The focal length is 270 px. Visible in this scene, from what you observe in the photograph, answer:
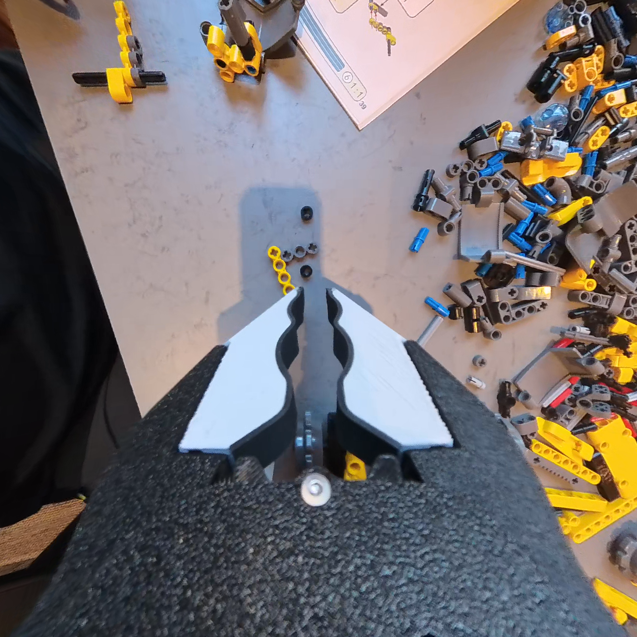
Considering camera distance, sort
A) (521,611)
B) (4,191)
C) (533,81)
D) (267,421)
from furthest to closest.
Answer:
(4,191) > (533,81) > (267,421) > (521,611)

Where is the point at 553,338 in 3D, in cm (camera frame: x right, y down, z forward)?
(15.7, 1.4, 17.8)

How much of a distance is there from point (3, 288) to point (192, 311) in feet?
0.463

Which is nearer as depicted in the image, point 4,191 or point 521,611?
point 521,611

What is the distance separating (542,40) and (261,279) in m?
0.221

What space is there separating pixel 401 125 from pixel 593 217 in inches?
4.65

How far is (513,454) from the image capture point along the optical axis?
0.062 meters

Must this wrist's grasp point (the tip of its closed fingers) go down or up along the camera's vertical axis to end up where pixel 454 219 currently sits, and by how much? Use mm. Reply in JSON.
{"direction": "up", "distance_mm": 46}

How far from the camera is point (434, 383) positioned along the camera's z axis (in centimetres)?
8.0

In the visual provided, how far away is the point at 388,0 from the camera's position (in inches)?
5.99

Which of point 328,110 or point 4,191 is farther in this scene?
point 4,191

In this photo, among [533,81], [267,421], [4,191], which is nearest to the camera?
[267,421]

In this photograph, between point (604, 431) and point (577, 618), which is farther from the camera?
point (604, 431)

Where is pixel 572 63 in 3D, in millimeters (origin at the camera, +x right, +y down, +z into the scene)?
(153, -153, 161)

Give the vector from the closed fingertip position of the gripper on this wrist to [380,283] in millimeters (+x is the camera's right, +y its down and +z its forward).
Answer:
(40, -8, 16)

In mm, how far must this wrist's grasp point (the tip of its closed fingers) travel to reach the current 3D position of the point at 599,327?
183

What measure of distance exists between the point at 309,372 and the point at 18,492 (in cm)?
27.5

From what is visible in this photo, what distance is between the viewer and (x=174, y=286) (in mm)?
162

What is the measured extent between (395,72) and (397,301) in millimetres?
134

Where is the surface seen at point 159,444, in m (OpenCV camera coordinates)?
(-0.038, 0.030, 0.063)

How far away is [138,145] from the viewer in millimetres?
154

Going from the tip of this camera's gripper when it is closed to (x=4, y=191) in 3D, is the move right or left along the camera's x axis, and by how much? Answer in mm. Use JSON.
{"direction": "left", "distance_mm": 234}

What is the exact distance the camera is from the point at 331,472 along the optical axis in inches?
6.62

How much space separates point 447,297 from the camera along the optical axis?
0.566 ft

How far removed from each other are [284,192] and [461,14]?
5.70 inches

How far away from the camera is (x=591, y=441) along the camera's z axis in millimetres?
182

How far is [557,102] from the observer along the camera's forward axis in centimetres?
16.3
